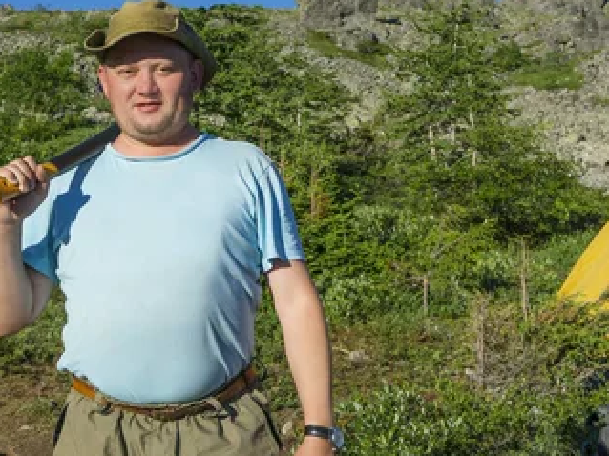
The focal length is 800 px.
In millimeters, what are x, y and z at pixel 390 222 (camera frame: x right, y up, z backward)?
(1641, 115, -15279)

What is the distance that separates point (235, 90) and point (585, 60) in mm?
34531

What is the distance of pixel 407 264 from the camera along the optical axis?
10487 mm

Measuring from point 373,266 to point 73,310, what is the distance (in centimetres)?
881

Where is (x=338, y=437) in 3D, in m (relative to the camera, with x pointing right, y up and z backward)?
(0.10, -0.63, -2.45)

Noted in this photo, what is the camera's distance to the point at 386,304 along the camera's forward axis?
10746 millimetres

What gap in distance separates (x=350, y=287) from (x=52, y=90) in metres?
21.0

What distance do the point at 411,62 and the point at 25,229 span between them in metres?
16.1

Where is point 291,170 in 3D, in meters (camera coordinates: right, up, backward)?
(-0.22, 0.97, -13.45)

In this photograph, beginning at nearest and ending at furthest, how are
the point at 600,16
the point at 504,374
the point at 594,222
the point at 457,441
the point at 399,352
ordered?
the point at 457,441, the point at 504,374, the point at 399,352, the point at 594,222, the point at 600,16

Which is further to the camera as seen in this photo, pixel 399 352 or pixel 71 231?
pixel 399 352

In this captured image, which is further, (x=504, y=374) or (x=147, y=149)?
(x=504, y=374)

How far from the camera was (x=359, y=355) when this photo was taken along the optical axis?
8.94m

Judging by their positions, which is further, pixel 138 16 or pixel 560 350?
pixel 560 350

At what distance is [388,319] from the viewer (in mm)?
10122

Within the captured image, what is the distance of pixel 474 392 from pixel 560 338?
0.94 metres

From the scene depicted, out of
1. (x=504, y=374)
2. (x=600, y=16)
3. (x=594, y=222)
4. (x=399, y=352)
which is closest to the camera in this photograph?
(x=504, y=374)

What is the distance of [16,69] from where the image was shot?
28.5 meters

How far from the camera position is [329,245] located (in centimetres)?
1103

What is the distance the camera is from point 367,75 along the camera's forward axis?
38.7 metres

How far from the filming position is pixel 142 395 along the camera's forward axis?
2.48 meters

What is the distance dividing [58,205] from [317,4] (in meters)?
59.5

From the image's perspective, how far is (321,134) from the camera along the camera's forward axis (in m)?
20.2
